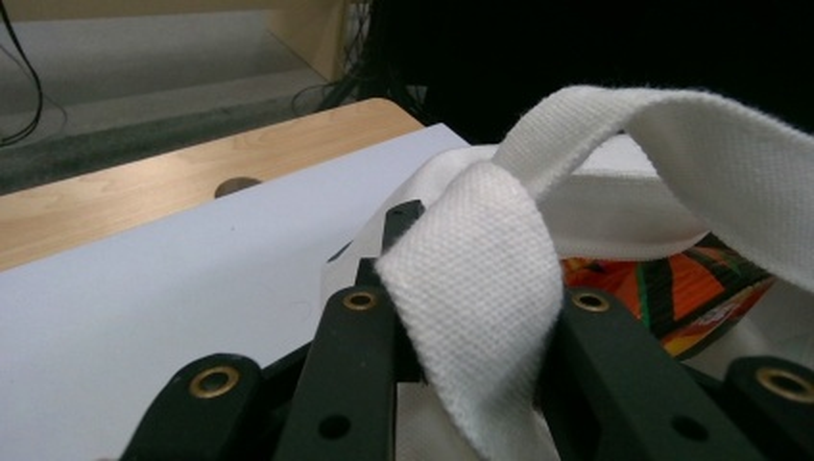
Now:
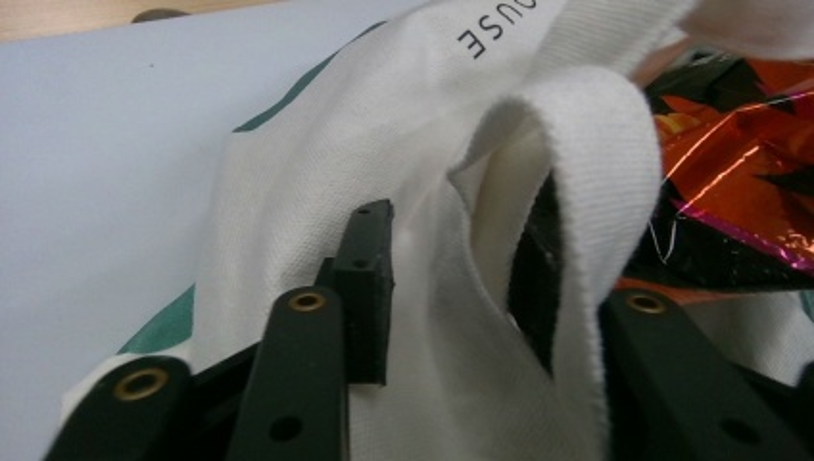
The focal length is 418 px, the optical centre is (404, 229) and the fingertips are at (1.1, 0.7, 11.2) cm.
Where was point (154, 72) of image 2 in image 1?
[237, 233]
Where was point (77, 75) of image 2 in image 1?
[181, 245]
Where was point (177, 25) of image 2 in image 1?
[251, 193]
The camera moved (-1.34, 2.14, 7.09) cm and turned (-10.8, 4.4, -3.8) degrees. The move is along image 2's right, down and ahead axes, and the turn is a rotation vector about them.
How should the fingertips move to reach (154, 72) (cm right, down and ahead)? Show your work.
Match in image 1: (237, 233)
Lens distortion: small
With the camera's turn undone = (237, 233) rotated by (10.8, -4.4, 3.8) degrees = (198, 139)
Shift in y = 139 - 72 = 67 px
Pixels from centre = 139 - 229 = -90 px
Depth = (focal length * move down - pixels from centre * move ahead) / shift = (418 * 2.14 - (-90) * 7.09) / 67 = (894.52 - (-638.1)) / 67 = 1532.62 / 67 = 22.9 cm
Right of the camera ≈ -13.9 cm
Down from the camera ≈ -8.7 cm
Offset = (right, down, depth) - fingertips = (-13.9, -8.7, 22.9) - (1.1, 0.7, 11.2) = (-15.0, -9.4, 11.7) cm
Between the fingers? no
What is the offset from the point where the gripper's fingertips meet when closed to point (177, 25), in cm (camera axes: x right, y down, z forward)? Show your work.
Match in image 1: (251, 193)
Lens distortion: small
With the camera's turn undone = (251, 193) rotated by (10.8, -4.4, 3.8) degrees = (212, 97)
Shift in y = 97 - 25 = 72 px
Pixels from centre = 97 - 229 = -132 px
Depth = (focal length * move down - pixels from centre * move ahead) / shift = (418 * 2.14 - (-132) * 7.09) / 72 = (894.52 - (-935.88)) / 72 = 1830.4 / 72 = 25.4 cm
Right of the camera ≈ -14.0 cm
Down from the camera ≈ -12.5 cm
Offset = (right, down, depth) - fingertips = (-14.0, -12.5, 25.4) - (1.1, 0.7, 11.2) = (-15.1, -13.2, 14.2) cm
Between the fingers? no
